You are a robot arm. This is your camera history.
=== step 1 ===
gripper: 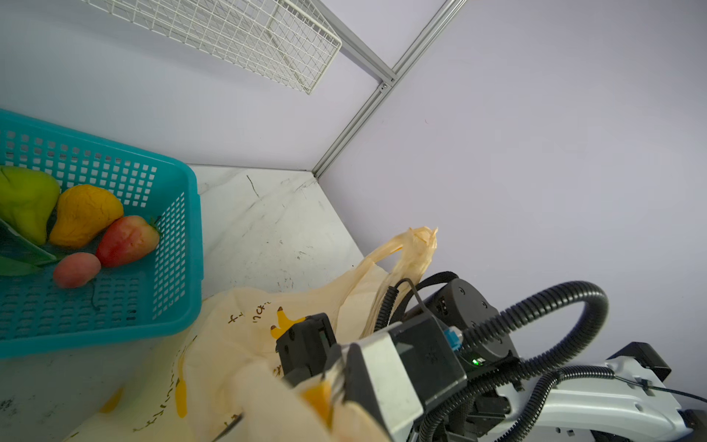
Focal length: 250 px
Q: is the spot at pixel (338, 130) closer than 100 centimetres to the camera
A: yep
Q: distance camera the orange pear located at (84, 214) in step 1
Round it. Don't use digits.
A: thirty-three centimetres
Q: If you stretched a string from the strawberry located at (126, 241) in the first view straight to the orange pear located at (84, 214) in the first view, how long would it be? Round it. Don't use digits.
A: six centimetres
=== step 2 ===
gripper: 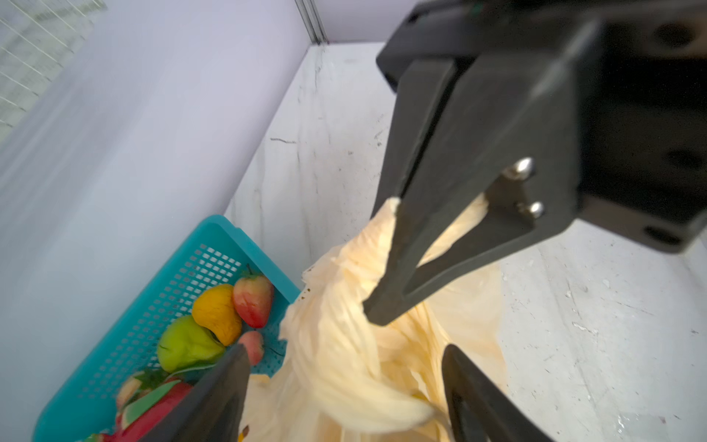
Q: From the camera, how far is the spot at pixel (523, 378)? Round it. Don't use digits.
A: twenty-eight centimetres
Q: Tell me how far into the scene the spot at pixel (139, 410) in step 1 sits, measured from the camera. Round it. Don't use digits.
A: twenty-eight centimetres
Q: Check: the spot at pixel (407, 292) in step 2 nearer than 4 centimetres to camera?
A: nope
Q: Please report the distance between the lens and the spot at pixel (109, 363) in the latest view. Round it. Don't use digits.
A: thirty-five centimetres
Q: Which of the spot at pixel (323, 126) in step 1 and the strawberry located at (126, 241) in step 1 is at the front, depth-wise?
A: the strawberry located at (126, 241) in step 1
